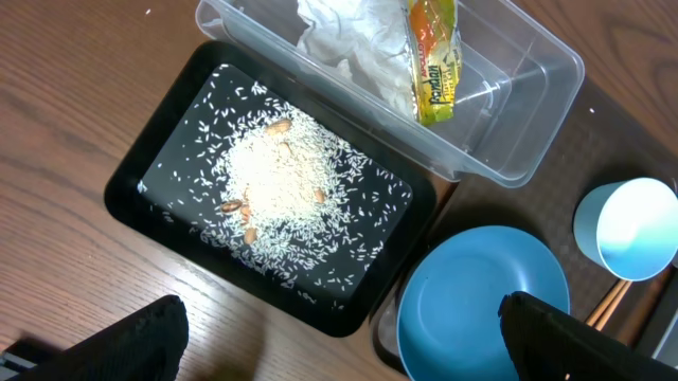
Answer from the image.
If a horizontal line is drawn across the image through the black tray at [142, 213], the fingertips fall below it.
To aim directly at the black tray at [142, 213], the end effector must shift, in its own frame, down.
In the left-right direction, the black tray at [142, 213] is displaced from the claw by 8 in left.
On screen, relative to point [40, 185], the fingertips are lower.
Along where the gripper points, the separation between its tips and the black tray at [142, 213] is 9 in.
